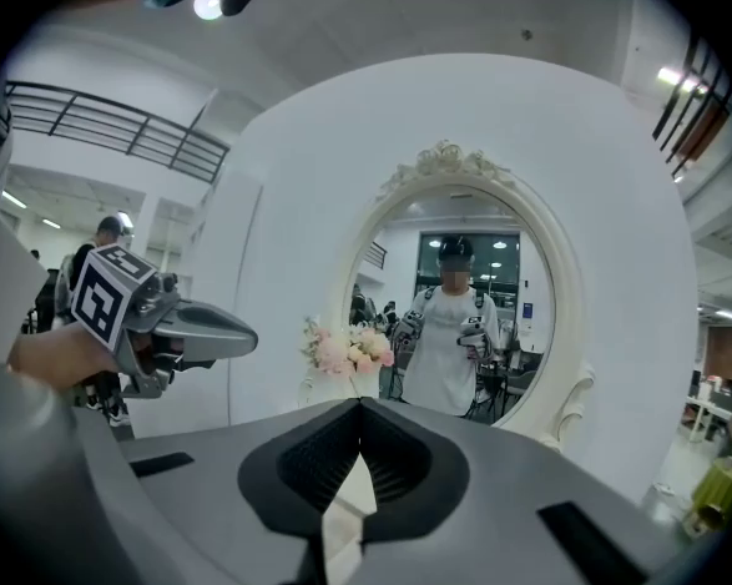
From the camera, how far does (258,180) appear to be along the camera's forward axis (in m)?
0.938

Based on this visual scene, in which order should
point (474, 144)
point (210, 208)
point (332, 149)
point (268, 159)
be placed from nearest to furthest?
1. point (474, 144)
2. point (332, 149)
3. point (210, 208)
4. point (268, 159)

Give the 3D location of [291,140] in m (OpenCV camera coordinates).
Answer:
(-0.411, -0.865, 0.868)

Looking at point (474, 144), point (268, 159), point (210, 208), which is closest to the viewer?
point (474, 144)

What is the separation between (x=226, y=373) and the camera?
878 millimetres

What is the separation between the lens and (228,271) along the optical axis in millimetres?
876

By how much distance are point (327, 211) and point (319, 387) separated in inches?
20.06

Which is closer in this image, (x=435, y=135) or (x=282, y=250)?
(x=435, y=135)

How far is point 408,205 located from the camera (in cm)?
42.7

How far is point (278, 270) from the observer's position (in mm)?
699

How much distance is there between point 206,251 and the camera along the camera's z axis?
2.535 feet

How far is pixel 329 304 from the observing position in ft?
1.592

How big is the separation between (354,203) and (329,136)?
42.9cm

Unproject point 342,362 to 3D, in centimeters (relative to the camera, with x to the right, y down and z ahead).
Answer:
(-4.5, 13.4, 34.4)

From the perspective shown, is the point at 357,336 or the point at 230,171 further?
the point at 230,171

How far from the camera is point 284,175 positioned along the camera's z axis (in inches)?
31.81

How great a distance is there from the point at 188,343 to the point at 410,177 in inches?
18.74

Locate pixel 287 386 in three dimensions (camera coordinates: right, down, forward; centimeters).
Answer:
(-27.5, 32.7, 58.5)

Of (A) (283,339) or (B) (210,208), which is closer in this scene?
(A) (283,339)

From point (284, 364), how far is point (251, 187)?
98.7cm

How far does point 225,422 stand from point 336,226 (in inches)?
51.68

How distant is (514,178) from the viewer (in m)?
0.272

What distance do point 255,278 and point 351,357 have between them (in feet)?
2.291
